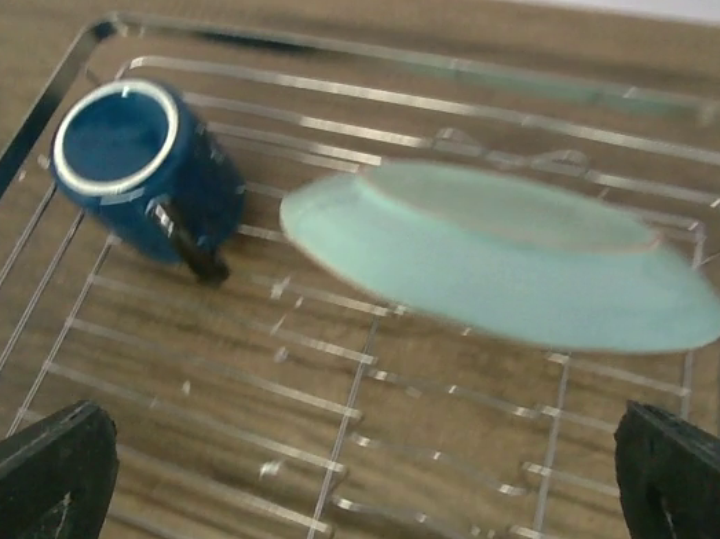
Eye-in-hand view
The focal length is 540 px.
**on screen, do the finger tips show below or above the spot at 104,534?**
Above.

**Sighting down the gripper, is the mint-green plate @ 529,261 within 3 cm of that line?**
No.

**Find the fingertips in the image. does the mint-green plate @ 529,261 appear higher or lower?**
Higher.

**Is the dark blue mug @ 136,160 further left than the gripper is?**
Yes.

